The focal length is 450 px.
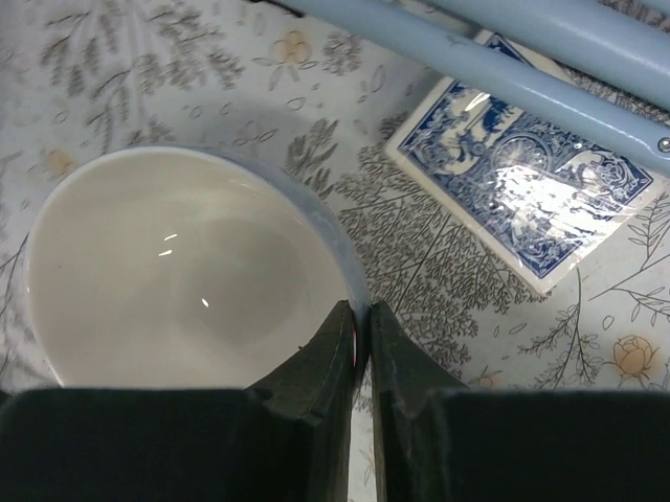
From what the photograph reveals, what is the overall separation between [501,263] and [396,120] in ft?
0.259

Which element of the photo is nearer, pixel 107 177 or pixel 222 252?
pixel 107 177

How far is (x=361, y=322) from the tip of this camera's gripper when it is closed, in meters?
0.022

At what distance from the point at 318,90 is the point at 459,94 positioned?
0.064 m

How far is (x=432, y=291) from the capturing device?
21.1cm

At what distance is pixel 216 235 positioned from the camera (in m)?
0.182

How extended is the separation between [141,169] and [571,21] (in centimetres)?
14.3

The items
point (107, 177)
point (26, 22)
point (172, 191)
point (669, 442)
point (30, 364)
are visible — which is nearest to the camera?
point (669, 442)

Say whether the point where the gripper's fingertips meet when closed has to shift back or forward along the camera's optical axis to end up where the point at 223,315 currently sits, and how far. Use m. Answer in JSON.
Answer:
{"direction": "forward", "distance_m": 0.039}

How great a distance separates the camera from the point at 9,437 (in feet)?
0.110

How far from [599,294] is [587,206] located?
1.89 inches

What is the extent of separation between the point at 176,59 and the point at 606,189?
0.636ft

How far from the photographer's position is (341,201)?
211 mm

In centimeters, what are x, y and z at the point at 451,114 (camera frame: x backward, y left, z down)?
(-17.1, -4.5, -5.2)

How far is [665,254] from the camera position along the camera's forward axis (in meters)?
0.180

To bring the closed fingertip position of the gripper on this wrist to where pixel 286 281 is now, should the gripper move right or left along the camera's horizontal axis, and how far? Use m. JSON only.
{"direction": "left", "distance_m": 0.028}

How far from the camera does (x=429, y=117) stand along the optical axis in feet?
0.568

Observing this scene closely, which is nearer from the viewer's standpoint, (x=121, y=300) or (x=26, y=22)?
(x=121, y=300)

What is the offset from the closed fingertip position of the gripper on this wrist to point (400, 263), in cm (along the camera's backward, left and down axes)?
(-6.3, -2.2, -1.4)

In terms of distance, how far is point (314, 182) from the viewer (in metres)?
0.212

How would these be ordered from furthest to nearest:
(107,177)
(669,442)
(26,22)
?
(26,22) > (107,177) > (669,442)

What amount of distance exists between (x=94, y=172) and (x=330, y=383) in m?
0.104

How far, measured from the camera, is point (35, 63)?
0.235m

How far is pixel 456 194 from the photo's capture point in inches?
7.03

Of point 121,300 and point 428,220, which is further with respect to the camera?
point 428,220

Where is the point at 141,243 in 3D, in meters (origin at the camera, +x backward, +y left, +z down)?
(-0.175, 0.072, -0.003)

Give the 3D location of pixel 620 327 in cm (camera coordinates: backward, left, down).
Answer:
(-19.3, -12.8, 3.4)
